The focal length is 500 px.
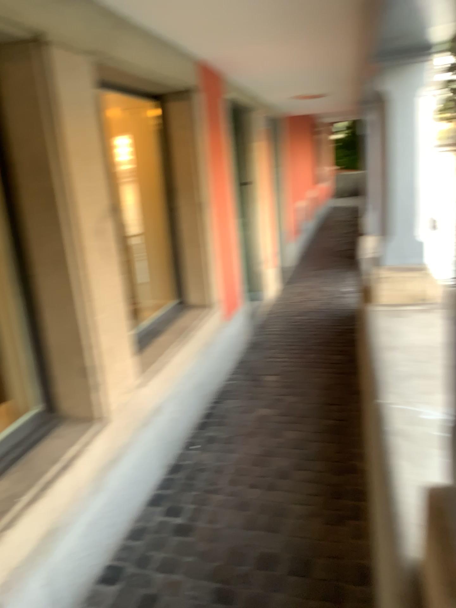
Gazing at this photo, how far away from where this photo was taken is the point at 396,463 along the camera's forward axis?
1.22m

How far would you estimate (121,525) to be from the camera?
6.68 feet

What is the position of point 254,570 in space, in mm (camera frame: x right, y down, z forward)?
(92, 980, 1838)

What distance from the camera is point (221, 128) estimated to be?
3291mm

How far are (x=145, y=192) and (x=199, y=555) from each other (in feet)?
7.64

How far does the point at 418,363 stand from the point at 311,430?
1119mm

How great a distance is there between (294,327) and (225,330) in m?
1.07

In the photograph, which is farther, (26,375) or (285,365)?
(285,365)

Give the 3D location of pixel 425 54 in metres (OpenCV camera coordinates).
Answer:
(0.84, -1.06, 2.16)

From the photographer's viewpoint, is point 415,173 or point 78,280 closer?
point 78,280

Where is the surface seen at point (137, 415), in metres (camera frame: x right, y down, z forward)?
(-0.40, 0.50, 2.19)

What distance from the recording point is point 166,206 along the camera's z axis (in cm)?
338

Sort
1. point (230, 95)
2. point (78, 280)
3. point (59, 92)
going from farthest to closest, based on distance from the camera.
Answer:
point (230, 95) > point (78, 280) > point (59, 92)

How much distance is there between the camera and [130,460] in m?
2.11

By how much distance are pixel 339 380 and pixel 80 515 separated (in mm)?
2019

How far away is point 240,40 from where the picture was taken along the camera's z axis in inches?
106

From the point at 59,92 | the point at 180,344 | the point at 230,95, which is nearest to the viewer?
the point at 59,92

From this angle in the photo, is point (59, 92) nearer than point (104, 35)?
Yes

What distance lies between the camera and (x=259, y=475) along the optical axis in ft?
7.83

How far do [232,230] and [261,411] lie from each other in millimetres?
1414

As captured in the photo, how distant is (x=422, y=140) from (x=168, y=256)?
71.5 inches

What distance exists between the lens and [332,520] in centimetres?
206

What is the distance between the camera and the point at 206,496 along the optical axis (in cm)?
226
